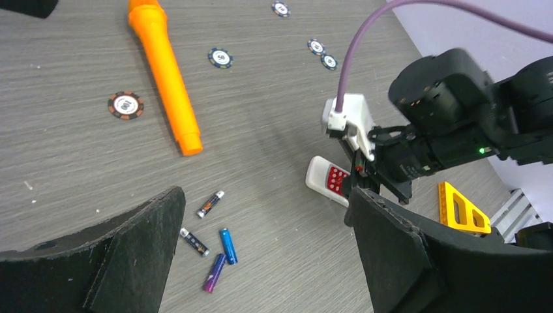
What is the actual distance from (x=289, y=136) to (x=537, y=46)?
604 mm

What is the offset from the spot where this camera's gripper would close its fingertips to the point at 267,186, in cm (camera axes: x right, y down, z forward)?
(-0.9, 2.3, 24.8)

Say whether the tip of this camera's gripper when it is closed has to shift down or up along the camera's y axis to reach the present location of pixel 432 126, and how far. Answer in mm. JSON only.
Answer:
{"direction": "up", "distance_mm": 48}

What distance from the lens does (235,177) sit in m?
0.381

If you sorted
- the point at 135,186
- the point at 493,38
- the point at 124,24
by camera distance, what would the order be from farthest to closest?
the point at 493,38 > the point at 124,24 > the point at 135,186

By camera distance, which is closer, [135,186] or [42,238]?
[42,238]

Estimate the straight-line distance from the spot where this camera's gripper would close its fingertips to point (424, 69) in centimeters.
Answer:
19.9

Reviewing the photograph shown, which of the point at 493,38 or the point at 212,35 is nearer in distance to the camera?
the point at 212,35

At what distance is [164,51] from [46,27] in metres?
0.144

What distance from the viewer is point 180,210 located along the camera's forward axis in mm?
140

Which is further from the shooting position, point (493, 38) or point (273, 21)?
point (493, 38)

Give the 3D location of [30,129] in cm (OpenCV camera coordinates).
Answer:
(-26.4, -3.0, 29.9)

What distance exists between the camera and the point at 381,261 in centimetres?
10.9

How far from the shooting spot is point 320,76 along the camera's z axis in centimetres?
54.0

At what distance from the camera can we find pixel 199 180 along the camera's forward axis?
357 mm

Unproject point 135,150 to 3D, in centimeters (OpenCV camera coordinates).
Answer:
(-17.0, -0.7, 33.7)

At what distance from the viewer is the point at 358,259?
416mm

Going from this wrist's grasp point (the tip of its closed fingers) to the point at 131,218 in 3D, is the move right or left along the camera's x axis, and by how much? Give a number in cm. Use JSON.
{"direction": "left", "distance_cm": 4.8}

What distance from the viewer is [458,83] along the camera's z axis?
0.235m

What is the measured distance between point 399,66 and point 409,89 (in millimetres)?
493

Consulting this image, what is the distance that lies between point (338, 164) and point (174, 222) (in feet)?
1.224

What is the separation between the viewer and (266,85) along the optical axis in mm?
470

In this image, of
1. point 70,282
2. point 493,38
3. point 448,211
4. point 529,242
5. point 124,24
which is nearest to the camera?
point 70,282

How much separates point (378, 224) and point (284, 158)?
0.320 meters

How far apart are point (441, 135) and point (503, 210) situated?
0.521 m

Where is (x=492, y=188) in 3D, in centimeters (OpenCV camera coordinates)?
(50.9, 7.3, 65.7)

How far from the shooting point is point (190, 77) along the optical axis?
410mm
